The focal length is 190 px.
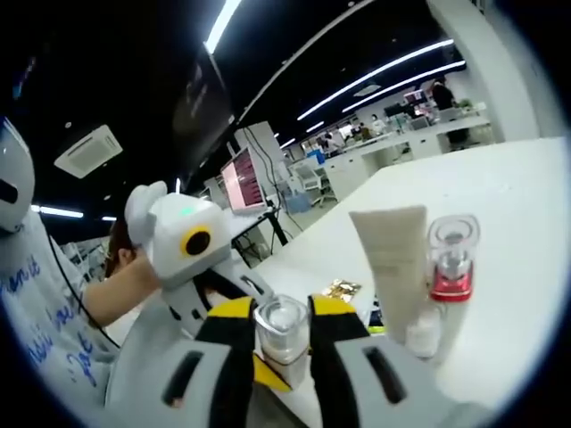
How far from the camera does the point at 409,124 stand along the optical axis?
281.9 cm

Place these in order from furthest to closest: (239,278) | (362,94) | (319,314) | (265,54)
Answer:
(362,94)
(265,54)
(239,278)
(319,314)

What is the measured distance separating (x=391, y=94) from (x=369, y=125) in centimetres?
120.4

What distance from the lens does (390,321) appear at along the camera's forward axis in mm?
134

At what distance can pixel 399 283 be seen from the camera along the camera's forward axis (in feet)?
0.38

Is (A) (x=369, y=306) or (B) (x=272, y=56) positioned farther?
(B) (x=272, y=56)

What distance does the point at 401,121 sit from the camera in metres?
3.73

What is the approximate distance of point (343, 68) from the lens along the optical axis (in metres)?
3.04

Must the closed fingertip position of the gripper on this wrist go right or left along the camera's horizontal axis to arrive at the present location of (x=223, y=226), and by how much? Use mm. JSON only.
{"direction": "left", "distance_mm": 60}

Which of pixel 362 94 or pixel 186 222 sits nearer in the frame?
pixel 186 222

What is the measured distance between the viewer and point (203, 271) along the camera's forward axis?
0.15 meters

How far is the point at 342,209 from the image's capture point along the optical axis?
731 millimetres

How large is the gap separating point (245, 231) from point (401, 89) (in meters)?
5.51

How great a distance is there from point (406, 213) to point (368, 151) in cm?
274.5

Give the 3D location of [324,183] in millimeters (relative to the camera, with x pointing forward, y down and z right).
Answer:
(3466, -564, 763)

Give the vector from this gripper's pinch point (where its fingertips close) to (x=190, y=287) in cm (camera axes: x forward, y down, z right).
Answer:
(1.1, 0.9, -9.2)

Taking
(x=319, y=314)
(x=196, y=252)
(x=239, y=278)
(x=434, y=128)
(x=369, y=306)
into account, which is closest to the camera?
(x=319, y=314)

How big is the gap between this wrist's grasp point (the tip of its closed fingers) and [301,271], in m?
0.34

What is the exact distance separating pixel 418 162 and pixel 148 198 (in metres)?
1.09

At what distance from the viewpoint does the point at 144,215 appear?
11.2cm

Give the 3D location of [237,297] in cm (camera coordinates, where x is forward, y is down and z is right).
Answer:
(15.9, 7.9, -4.3)

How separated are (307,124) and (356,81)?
1970mm

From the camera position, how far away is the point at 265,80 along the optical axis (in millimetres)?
2853

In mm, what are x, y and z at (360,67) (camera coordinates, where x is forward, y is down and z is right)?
(3064, -3343, 1764)

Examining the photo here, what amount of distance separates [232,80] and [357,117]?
151.28 inches

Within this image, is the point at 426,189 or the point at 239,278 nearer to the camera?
the point at 239,278

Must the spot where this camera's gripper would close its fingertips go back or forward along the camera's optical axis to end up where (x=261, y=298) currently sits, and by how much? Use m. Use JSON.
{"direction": "forward", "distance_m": 0.026}
